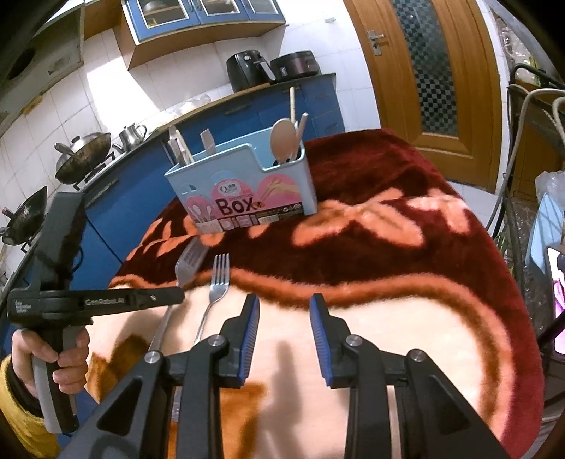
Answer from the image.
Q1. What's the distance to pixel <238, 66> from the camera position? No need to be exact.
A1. about 916 mm

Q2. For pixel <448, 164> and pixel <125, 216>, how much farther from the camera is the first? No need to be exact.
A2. about 408 mm

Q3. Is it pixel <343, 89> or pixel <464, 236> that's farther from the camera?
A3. pixel <343, 89>

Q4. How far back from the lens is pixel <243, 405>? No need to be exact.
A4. about 123 mm

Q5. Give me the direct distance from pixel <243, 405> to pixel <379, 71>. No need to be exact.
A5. about 1557 mm

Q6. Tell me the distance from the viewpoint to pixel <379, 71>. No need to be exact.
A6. about 913 mm

